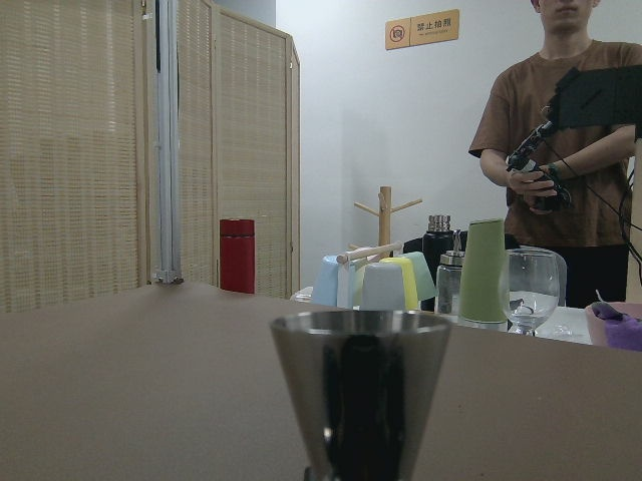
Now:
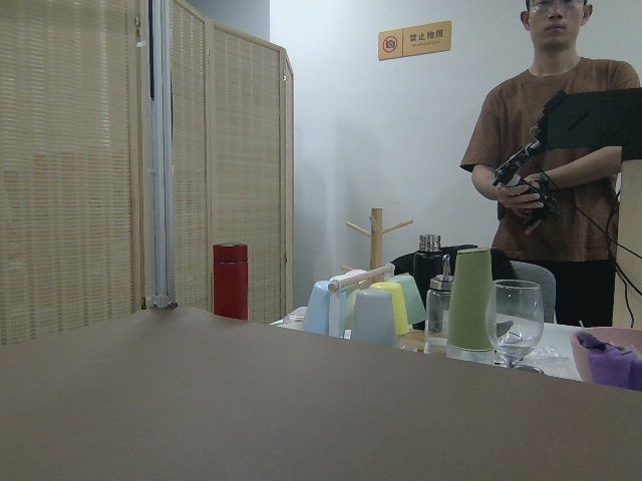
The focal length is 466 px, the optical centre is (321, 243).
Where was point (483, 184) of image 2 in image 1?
[491, 169]
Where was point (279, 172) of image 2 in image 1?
[285, 160]
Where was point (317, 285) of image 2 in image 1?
[325, 259]
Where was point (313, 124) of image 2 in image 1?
[319, 115]
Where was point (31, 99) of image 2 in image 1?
[37, 78]
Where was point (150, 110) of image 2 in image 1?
[156, 83]
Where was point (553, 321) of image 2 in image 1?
[563, 304]
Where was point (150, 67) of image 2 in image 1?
[157, 38]
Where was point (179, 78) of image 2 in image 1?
[185, 62]
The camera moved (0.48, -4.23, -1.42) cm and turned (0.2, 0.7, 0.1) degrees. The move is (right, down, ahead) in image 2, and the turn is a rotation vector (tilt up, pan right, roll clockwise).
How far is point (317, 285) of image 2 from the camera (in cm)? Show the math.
In image 1: (325, 259)
Lens distortion: small
Without the rotation = (325, 259) rotated by (-0.2, -0.7, -0.1) degrees = (319, 261)
Disparity in y = 261 - 285 = -24 px
Pixels from centre = 261 - 243 = 18 px
Depth = (focal length * move down - pixels from centre * move ahead) / disparity = (466 * (-4.23) - 18 * (-1.42)) / (-24) = (-1971.18 - (-25.56)) / (-24) = -1945.62 / (-24) = 81.1 cm
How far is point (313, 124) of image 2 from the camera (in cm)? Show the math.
In image 1: (319, 115)
Lens distortion: small
Without the rotation = (319, 115) rotated by (-0.2, -0.7, -0.1) degrees = (313, 117)
Disparity in y = 117 - 124 = -7 px, too small to triangulate
Estimated depth: about 282.7 cm
